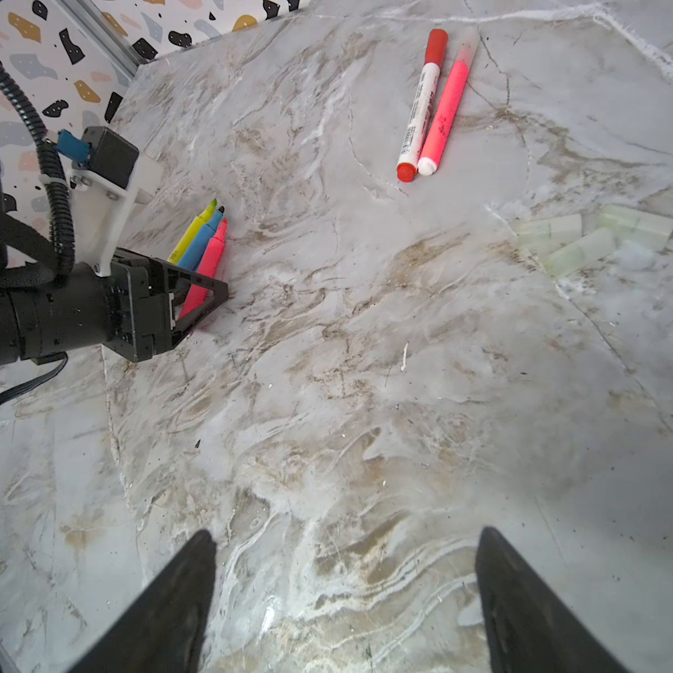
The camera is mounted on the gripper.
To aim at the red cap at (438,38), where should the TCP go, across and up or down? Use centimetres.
right 9 cm, up 15 cm

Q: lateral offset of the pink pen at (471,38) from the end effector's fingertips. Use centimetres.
right 12 cm

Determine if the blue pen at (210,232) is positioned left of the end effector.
yep

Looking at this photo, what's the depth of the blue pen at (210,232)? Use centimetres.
around 39 cm

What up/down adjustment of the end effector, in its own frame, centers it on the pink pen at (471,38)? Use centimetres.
up 16 cm

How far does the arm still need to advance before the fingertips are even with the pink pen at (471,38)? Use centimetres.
around 35 cm

